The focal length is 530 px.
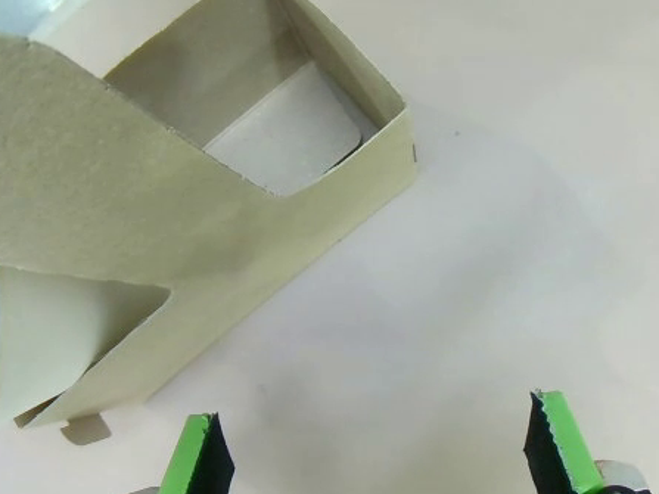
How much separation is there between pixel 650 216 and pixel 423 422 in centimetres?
14.5

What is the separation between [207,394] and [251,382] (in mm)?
24

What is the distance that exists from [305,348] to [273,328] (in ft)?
0.060

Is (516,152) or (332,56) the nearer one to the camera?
(332,56)

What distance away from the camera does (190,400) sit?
0.826ft

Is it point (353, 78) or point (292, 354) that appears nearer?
point (353, 78)

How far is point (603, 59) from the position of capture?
0.235 metres

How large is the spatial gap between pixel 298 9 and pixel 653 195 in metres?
0.180

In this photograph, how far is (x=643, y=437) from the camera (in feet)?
0.676

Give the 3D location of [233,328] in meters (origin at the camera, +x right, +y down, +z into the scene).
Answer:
(-0.046, 0.039, 0.252)

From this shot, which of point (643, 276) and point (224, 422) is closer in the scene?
point (643, 276)

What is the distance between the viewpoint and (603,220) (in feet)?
0.737

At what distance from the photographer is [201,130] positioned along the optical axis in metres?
0.255

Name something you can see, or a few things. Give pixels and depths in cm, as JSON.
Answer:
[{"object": "carrier", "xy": [263, 208], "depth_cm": 16.5}]

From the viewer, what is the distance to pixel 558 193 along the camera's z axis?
231 mm

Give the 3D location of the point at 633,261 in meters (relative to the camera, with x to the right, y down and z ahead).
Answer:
(0.140, 0.005, 0.219)

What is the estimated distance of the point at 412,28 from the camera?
0.842ft

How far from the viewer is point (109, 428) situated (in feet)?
0.849
